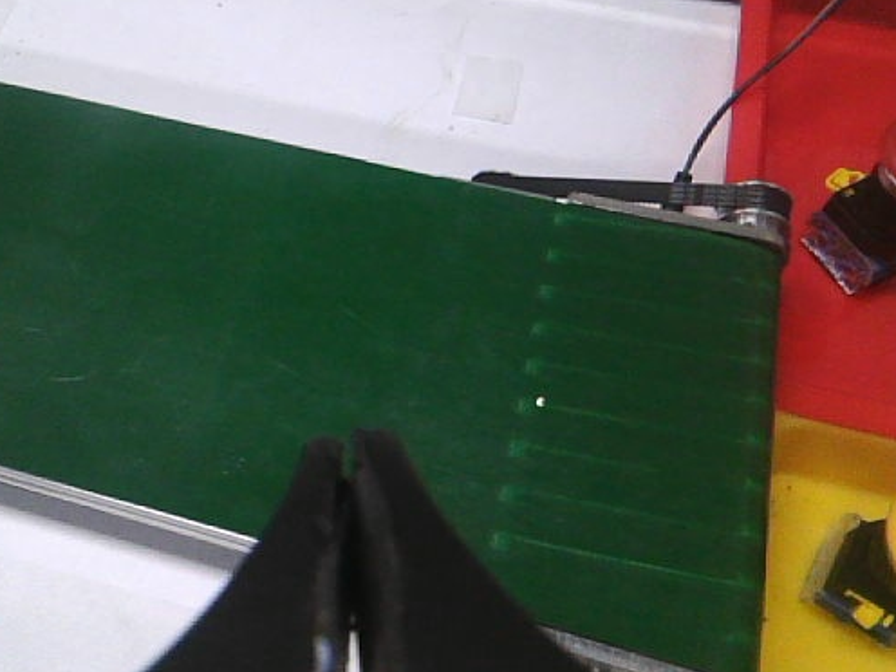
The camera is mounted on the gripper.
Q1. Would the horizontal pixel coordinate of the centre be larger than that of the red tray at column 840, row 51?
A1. no

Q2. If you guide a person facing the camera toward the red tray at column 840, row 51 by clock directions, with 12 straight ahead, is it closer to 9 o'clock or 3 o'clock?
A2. 9 o'clock

